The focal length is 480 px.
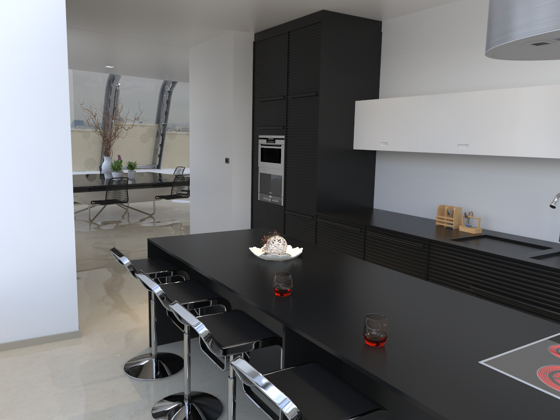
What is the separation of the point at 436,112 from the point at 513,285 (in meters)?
1.72

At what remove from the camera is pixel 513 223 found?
4108 millimetres

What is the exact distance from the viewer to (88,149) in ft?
38.7

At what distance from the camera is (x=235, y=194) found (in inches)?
243

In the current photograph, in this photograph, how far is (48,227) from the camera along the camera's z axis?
3685 millimetres

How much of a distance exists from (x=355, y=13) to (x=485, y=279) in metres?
3.00

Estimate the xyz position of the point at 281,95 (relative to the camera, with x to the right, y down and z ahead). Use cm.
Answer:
(2, -131, 556)

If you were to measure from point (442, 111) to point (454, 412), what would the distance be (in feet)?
11.0

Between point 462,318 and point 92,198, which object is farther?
point 92,198

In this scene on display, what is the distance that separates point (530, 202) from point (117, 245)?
5536mm

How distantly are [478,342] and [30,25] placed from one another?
350 cm

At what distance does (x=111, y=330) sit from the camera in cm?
405

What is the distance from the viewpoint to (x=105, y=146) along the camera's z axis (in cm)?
957

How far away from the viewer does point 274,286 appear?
2354 millimetres

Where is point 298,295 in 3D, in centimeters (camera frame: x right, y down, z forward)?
(9, 42, 238)

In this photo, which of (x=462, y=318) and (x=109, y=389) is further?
(x=109, y=389)

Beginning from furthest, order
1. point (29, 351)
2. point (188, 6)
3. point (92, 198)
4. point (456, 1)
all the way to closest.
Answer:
point (92, 198)
point (188, 6)
point (456, 1)
point (29, 351)

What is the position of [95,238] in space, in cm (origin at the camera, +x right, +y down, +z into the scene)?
(-289, 45, 762)

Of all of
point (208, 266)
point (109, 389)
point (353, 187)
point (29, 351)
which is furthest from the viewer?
point (353, 187)

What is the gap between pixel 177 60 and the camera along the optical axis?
8.28 meters

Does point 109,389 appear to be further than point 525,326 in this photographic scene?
Yes

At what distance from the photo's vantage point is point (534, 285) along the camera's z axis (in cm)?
316

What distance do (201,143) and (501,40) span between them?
5638 millimetres
